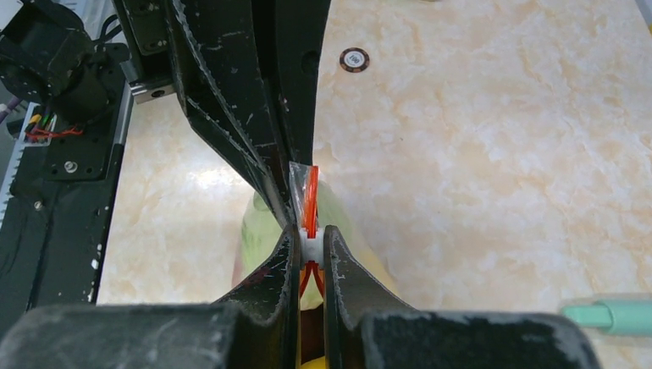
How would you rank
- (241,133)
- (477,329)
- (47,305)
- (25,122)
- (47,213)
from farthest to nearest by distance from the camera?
(25,122)
(47,213)
(47,305)
(241,133)
(477,329)

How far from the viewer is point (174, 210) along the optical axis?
0.41m

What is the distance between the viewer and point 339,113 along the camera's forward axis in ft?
1.50

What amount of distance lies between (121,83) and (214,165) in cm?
17.3

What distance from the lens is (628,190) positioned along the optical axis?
1.372 feet

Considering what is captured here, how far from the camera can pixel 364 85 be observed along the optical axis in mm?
473

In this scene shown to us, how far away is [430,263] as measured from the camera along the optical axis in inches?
15.32

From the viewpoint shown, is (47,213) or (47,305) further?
(47,213)

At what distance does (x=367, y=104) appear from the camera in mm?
462

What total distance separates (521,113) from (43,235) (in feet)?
1.89

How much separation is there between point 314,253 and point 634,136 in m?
0.51

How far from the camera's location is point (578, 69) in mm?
480

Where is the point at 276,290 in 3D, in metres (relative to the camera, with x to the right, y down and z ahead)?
(-0.011, 0.024, 0.083)

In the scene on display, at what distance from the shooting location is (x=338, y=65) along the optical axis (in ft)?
1.59

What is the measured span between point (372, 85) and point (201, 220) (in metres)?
0.27

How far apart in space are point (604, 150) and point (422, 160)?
22.2cm

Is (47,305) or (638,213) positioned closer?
(47,305)

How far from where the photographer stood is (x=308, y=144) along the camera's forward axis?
5.71 inches

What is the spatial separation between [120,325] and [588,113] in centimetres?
55.7

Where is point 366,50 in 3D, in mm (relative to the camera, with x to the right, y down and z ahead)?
(54, -181, 493)

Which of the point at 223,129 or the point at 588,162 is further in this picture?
the point at 588,162

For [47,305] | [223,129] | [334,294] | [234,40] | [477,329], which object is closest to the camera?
[477,329]

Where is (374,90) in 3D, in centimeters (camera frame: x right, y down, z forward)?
(6.2, -12.0, 47.0)
